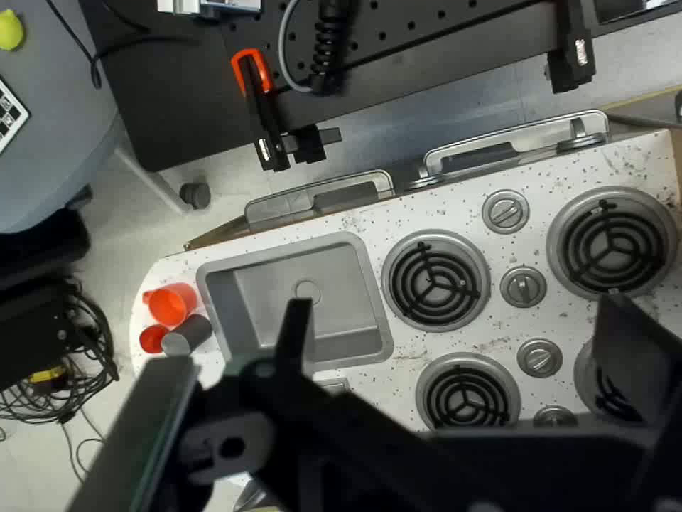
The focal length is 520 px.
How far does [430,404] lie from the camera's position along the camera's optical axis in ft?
2.256

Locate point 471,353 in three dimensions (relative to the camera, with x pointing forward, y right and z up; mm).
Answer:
(658, 167, -125)

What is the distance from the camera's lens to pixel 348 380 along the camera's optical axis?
2.367 feet

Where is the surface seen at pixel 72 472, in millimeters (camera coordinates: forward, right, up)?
(1791, -891, -722)

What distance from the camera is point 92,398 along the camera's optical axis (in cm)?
165.8

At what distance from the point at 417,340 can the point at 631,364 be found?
552 mm

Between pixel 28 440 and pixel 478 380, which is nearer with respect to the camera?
pixel 478 380

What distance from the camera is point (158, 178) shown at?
122.1cm

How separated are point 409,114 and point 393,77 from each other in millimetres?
713

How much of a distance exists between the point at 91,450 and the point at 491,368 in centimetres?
154.3

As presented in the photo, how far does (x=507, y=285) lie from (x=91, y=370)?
1.395 metres

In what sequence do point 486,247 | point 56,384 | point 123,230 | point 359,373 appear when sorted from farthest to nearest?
point 56,384, point 123,230, point 359,373, point 486,247

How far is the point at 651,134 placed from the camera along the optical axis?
0.538m

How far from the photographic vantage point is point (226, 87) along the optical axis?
1.623ft

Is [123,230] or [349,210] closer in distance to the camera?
[349,210]

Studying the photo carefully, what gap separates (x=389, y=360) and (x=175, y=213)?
2.904 ft

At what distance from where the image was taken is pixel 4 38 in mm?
814

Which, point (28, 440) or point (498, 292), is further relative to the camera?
point (28, 440)

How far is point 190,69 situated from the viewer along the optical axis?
500mm

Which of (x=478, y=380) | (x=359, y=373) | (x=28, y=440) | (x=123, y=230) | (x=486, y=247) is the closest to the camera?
(x=486, y=247)

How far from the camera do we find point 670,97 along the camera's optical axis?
694 millimetres

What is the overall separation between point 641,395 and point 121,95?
0.535m

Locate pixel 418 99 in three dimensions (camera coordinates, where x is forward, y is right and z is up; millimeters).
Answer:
(1128, 170, 340)
